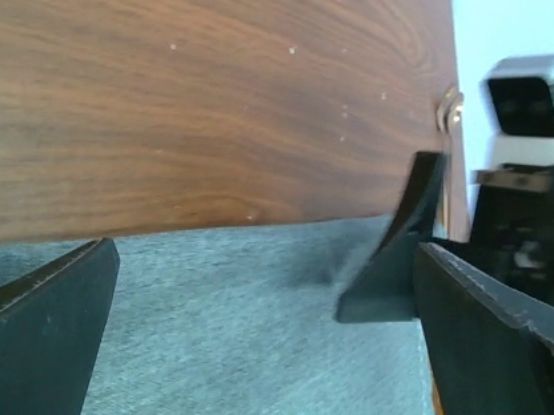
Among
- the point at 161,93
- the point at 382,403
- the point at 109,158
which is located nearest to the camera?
the point at 109,158

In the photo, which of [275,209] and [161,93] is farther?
[275,209]

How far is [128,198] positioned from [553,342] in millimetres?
160

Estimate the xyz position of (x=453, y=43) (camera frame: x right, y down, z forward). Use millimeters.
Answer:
(261, -243, 742)

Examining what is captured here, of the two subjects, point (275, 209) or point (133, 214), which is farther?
point (275, 209)

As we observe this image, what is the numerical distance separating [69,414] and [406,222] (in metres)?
0.210

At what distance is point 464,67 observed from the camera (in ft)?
2.654

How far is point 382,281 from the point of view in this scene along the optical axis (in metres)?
0.277

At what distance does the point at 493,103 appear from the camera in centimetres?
29.4

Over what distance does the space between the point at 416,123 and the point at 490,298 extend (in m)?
0.467

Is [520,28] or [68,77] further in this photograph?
[520,28]

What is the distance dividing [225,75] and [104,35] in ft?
0.249

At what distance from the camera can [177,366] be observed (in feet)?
0.718

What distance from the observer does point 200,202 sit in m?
0.238

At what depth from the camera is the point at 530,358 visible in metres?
0.079

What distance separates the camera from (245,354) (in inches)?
10.22

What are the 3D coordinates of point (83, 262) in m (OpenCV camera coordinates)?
(-0.046, 0.013, 0.126)

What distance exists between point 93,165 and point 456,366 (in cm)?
13.8

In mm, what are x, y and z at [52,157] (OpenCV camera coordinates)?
(-75, -17, 174)

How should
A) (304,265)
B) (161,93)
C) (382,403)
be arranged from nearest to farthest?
(161,93) → (304,265) → (382,403)

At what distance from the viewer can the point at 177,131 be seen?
228 millimetres

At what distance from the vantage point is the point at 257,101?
28.2 cm

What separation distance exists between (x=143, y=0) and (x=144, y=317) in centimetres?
12.8
